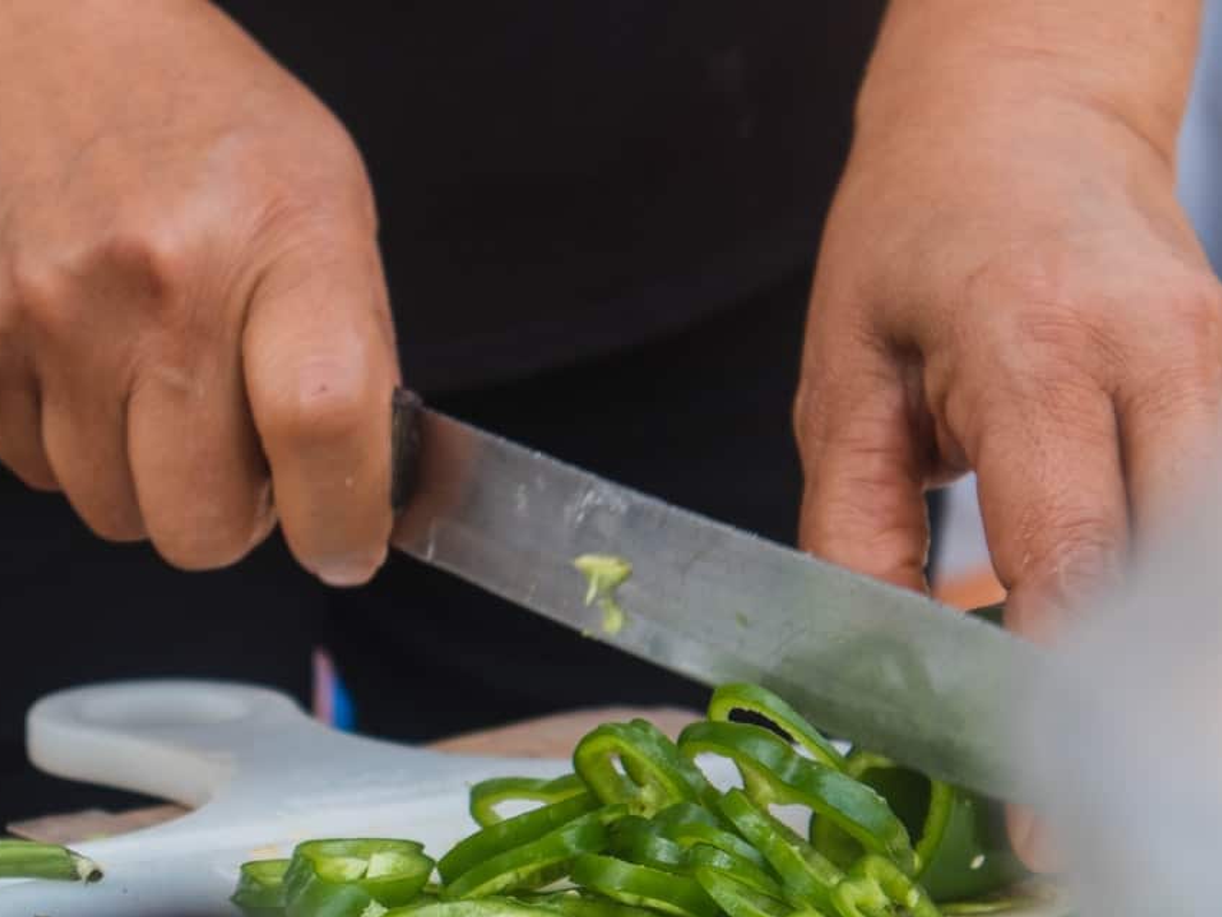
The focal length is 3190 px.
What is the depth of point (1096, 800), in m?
0.353
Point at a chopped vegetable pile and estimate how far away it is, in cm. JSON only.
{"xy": [663, 891], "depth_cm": 67.2}
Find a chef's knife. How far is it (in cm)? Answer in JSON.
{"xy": [713, 600], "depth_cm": 72.8}
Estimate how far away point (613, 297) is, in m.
0.916
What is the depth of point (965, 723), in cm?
69.3
